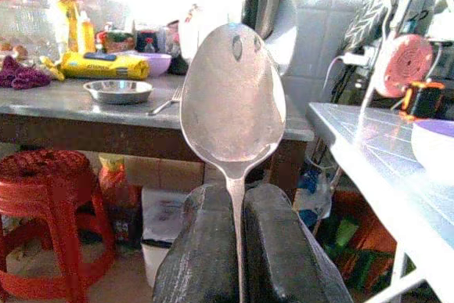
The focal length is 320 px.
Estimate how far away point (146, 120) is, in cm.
64.2
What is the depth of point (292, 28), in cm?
96.2
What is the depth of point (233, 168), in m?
0.12
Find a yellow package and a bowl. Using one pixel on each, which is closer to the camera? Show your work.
Yellow package: pixel (129, 66), depth ~ 94.7 cm
Bowl: pixel (432, 140), depth ~ 42.5 cm
Depths: 42.5 < 94.7
Closer: bowl
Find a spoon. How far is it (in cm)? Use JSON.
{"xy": [233, 98], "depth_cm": 12.2}
